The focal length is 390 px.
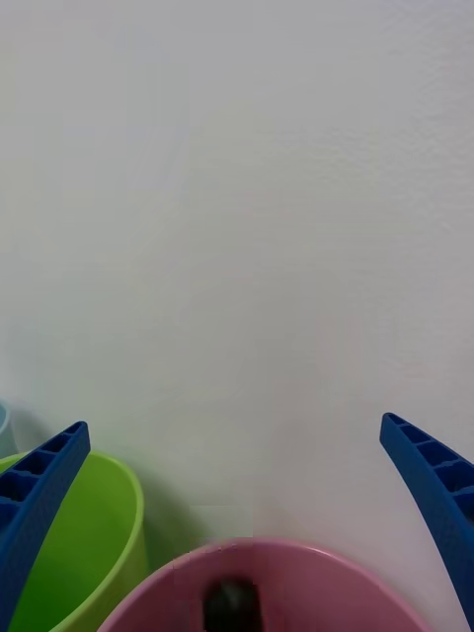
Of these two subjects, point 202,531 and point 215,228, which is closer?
point 215,228

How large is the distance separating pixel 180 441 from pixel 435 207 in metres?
0.226

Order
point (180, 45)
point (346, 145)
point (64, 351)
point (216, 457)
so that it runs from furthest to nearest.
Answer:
point (64, 351), point (216, 457), point (180, 45), point (346, 145)

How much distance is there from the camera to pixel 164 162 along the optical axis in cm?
22.6

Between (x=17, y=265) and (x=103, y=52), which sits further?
(x=17, y=265)

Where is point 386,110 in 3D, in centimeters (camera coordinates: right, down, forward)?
(6.4, -8.7, 16.0)

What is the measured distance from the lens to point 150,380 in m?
0.287

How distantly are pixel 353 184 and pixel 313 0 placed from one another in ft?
0.258

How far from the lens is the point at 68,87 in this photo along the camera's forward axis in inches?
9.83

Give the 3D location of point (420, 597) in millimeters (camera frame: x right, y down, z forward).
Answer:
(106, 159, 218)

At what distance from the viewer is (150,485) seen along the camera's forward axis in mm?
327

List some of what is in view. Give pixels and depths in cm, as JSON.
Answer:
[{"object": "PET bottle", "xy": [233, 604], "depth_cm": 21.5}, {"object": "pink bin", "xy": [296, 583], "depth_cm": 21.7}]

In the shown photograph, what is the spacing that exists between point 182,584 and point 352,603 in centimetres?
9.1

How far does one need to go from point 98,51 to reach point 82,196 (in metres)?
0.088

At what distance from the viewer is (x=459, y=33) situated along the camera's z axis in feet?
0.468

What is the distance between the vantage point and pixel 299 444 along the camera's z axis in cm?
23.2

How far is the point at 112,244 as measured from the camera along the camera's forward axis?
10.55 inches

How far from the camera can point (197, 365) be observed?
0.258 m
